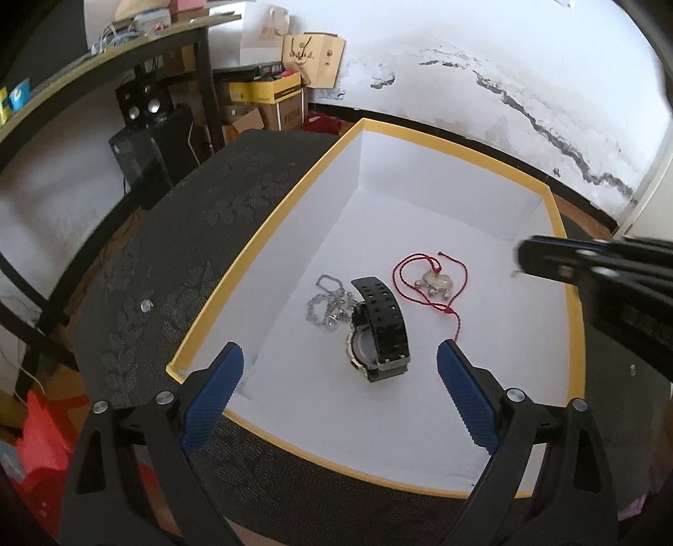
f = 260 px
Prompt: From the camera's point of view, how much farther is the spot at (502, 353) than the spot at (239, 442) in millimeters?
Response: roughly 50 millimeters

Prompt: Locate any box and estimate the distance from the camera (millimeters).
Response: (261, 235), 160 millimeters

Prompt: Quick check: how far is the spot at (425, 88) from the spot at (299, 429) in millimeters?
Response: roughly 1592 millimeters

